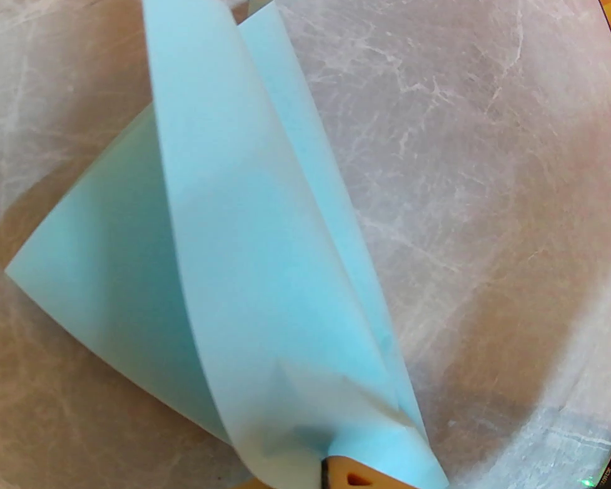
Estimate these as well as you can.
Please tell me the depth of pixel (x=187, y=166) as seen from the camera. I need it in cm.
7.0

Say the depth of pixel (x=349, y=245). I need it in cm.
10.5

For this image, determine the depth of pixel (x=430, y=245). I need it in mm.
127

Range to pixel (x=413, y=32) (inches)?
4.9

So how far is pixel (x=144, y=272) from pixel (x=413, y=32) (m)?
0.114

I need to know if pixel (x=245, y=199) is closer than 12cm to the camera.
yes

